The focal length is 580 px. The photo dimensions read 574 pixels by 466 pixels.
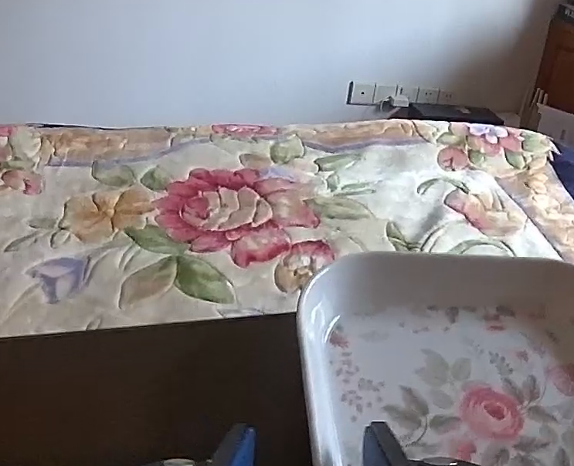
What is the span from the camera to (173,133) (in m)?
1.133

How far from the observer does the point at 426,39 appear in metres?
1.864

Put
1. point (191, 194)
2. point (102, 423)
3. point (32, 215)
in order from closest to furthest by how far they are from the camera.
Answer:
point (102, 423), point (32, 215), point (191, 194)

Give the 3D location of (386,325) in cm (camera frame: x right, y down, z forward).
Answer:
(3.6, 3.4, 20.5)

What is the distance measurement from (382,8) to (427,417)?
1.820 m

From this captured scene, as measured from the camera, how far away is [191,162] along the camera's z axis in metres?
1.044

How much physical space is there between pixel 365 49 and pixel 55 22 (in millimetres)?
1004

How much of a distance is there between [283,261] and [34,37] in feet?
4.206

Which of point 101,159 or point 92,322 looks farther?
point 101,159

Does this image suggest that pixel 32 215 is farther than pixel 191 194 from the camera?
No

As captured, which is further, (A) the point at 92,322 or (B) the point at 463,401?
(A) the point at 92,322

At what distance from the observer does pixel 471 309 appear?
0.709ft

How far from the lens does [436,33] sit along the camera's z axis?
6.098 ft

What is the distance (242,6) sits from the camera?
5.596ft

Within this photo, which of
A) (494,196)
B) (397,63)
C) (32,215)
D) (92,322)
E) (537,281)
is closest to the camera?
(537,281)

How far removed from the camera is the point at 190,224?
88.3 cm

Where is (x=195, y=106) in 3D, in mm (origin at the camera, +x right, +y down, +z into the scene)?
(-304, -422, 1864)

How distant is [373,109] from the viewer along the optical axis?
6.521 feet

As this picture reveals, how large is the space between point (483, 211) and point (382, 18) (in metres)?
1.049

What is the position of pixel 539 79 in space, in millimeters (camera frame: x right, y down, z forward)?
(942, -609, 1985)

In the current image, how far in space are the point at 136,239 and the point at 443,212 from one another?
0.520 meters

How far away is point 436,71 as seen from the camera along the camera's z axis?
1.937 m

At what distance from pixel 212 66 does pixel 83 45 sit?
421mm
